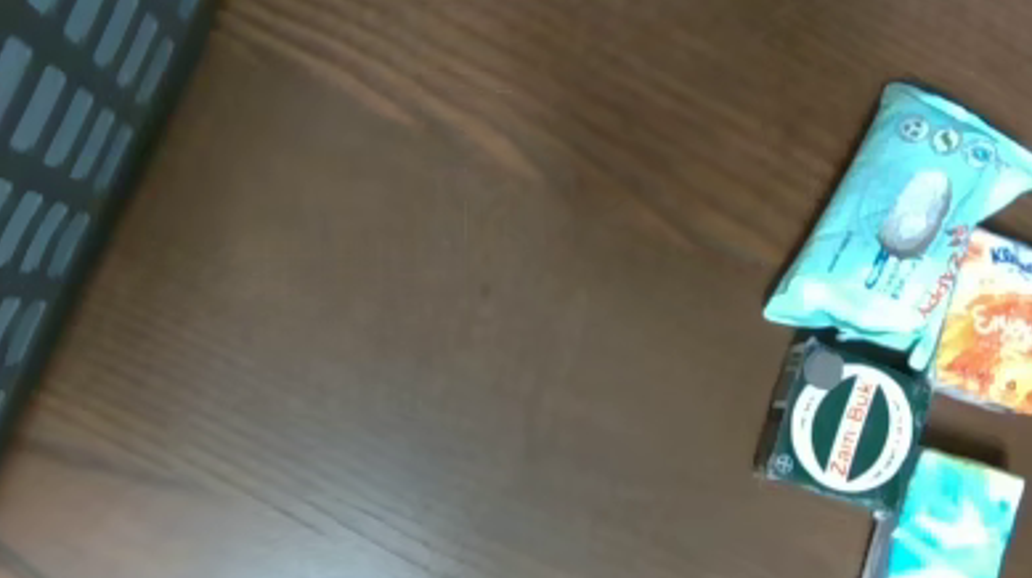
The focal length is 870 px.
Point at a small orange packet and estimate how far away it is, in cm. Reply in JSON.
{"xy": [1006, 298], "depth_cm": 38.0}
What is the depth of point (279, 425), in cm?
37.4
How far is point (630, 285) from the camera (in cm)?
39.3
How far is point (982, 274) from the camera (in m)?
0.38
